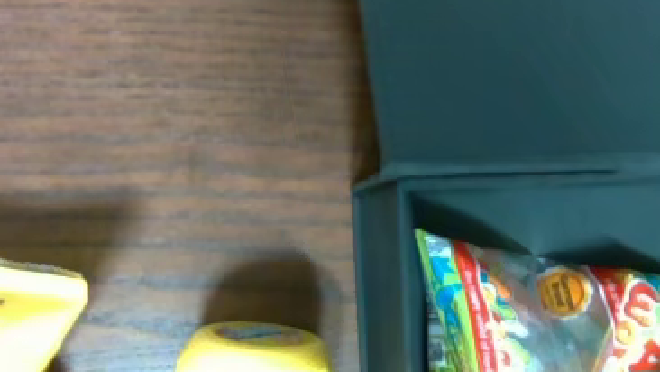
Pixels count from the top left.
Q1. How far does pixel (336, 269) lie from the point of view of this shot? Tell me briefly.
A1. The distance from the camera to pixel (336, 269) is 25.4 cm.

Q2. What distance is pixel (53, 242) from the camera at? Tell me briefly.
A2. Pixel (53, 242) has a depth from the camera of 24.6 cm.

Q3. Along the viewing direction, how far away is pixel (338, 275)? Tell me briefly.
A3. From where the picture was taken, pixel (338, 275) is about 25.4 cm away.

